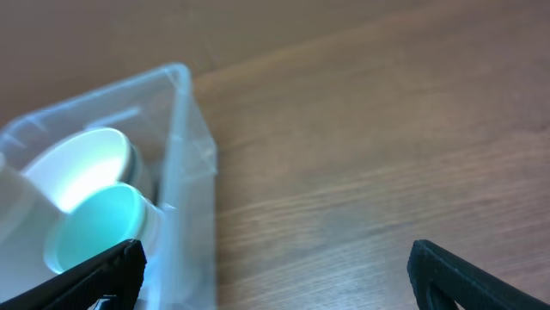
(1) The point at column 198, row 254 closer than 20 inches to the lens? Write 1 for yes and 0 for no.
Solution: 1
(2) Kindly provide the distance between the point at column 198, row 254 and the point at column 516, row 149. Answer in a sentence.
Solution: The real-world distance between the point at column 198, row 254 and the point at column 516, row 149 is approximately 14.4 inches.
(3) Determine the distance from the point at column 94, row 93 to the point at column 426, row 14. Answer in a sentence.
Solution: A straight line from the point at column 94, row 93 to the point at column 426, row 14 would be 23.3 inches long.
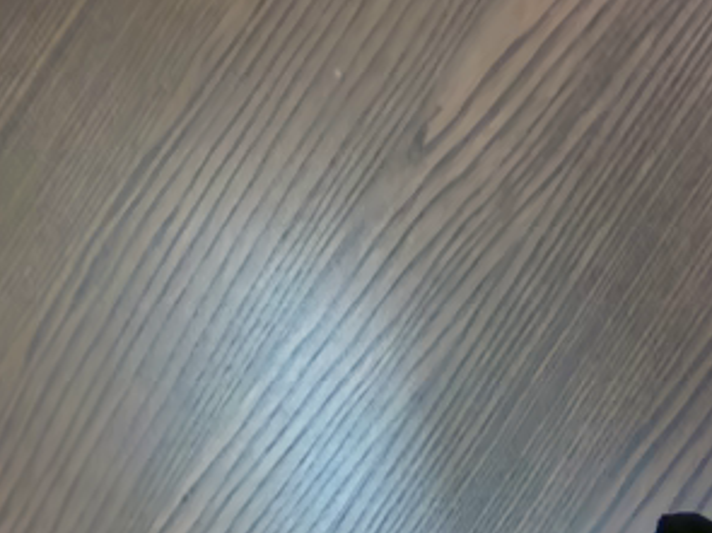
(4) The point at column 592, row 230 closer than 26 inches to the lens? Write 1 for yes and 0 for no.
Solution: 1
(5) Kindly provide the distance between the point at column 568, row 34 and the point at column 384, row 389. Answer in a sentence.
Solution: The real-world distance between the point at column 568, row 34 and the point at column 384, row 389 is approximately 7.8 inches.
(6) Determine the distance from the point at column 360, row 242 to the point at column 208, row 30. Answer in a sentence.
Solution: A straight line from the point at column 360, row 242 to the point at column 208, row 30 would be 5.7 inches long.
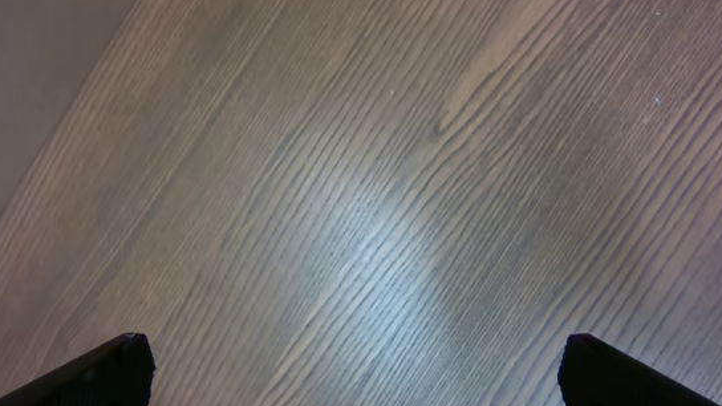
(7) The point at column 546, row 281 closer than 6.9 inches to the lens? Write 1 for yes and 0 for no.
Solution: 0
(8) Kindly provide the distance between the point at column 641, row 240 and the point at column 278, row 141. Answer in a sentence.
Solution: The real-world distance between the point at column 641, row 240 and the point at column 278, row 141 is approximately 13.1 inches.
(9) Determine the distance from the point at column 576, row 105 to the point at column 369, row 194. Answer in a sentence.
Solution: A straight line from the point at column 576, row 105 to the point at column 369, row 194 would be 7.7 inches long.
